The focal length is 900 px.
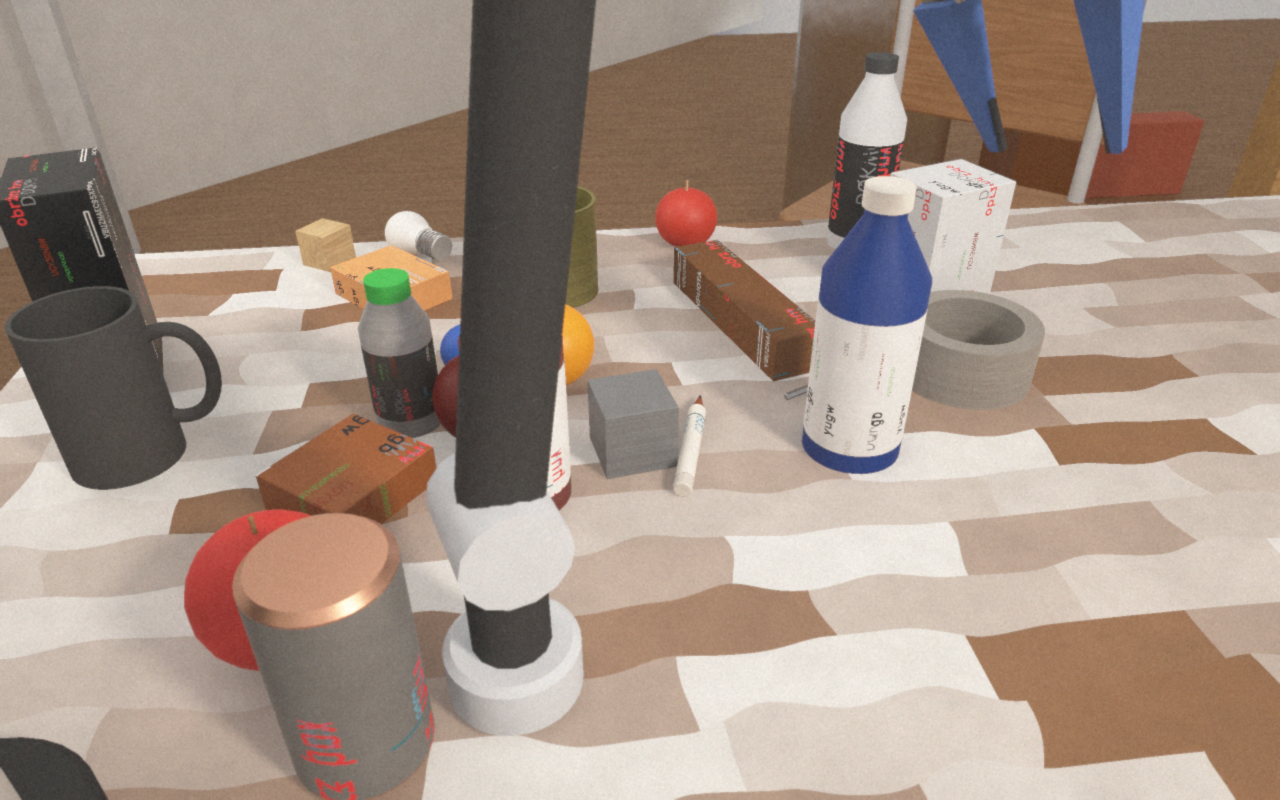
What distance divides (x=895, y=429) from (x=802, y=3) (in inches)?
82.53

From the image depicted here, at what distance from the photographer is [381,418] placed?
643mm

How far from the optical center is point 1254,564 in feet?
1.765

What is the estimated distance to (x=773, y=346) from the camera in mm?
695

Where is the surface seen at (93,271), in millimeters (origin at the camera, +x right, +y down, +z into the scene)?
(-385, -91, 635)

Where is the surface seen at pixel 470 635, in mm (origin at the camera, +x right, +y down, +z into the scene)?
(-82, 113, 434)

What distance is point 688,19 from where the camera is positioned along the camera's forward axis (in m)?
4.804

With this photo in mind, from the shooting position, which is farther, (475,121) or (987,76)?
(987,76)

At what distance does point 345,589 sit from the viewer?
35.5 centimetres

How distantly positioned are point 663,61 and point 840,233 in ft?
12.800

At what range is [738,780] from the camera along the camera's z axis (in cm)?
42.0

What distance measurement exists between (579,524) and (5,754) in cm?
30.7

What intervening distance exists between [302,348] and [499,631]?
1.411 ft

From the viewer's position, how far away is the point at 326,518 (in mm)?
391

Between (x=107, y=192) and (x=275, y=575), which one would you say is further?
(x=107, y=192)

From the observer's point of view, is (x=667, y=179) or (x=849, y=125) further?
(x=667, y=179)

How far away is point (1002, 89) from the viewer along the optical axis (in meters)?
1.658
